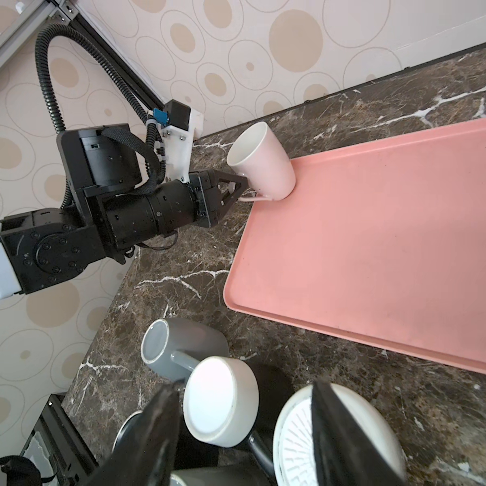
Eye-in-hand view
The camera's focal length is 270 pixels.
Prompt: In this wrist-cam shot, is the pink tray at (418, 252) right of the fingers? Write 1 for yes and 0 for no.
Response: 1

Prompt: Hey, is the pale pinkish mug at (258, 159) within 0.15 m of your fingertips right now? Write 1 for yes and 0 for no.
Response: 0

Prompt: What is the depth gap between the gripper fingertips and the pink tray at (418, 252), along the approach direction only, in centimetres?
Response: Roughly 20.0 cm

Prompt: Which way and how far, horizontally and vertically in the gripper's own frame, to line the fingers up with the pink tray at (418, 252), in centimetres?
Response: Right by 19.7 cm and down by 5.9 cm

